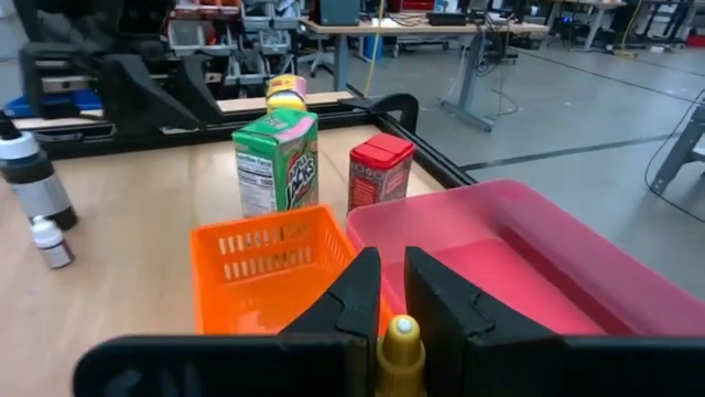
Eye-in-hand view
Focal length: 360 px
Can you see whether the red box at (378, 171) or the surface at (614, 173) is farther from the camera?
Comparing how far the red box at (378, 171) and the surface at (614, 173) are from the camera, the farther is the surface at (614, 173).
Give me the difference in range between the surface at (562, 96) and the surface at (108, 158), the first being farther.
The surface at (562, 96) is farther from the camera than the surface at (108, 158) by 3127 mm.
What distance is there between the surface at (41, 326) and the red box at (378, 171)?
A straight line from the surface at (41, 326) to the red box at (378, 171) would be 292 mm long.
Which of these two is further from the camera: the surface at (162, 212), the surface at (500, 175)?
Looking at the surface at (162, 212) and the surface at (500, 175), the one further back is the surface at (500, 175).
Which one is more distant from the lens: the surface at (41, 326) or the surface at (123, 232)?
Of the surface at (41, 326) and the surface at (123, 232), the one with the larger depth is the surface at (123, 232).
